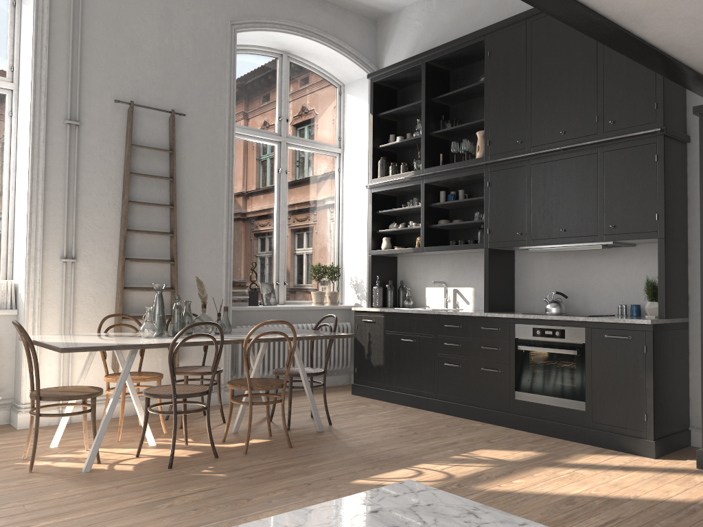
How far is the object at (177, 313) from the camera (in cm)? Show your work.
Endpoints: (178, 295), (175, 336)
Actual size ~ 30.7 cm
Size in pixels = sqrt((178 - 175)**2 + (336 - 295)**2) = 41 px
Focal length ~ 610 px
Distance from the camera = focal length * actual size / size in pixels = 610 * 30.7 / 41 = 456.8 cm
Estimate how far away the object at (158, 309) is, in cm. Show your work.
Endpoints: (158, 284), (159, 335)
Actual size ~ 39.0 cm
Size in pixels = sqrt((159 - 158)**2 + (335 - 284)**2) = 51 px
Distance from the camera = focal length * actual size / size in pixels = 610 * 39.0 / 51 = 466.5 cm
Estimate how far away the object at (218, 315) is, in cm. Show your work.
Endpoints: (221, 301), (223, 333)
Actual size ~ 25.4 cm
Size in pixels = sqrt((223 - 221)**2 + (333 - 301)**2) = 32 px
Distance from the camera = focal length * actual size / size in pixels = 610 * 25.4 / 32 = 484.2 cm
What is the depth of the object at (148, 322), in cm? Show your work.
Endpoints: (148, 307), (148, 337)
Actual size ~ 21.6 cm
Size in pixels = 337 - 307 = 30 px
Distance from the camera = focal length * actual size / size in pixels = 610 * 21.6 / 30 = 439.2 cm
